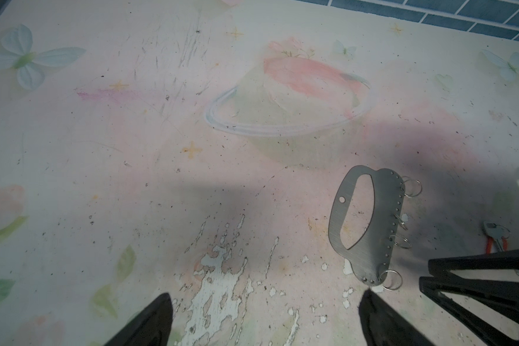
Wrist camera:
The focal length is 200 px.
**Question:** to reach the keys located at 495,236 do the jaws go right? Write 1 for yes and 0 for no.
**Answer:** 1

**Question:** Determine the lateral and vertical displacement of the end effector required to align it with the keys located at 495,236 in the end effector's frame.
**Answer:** 311 mm to the right, then 84 mm down

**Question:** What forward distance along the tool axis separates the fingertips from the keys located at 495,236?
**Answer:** 143 mm

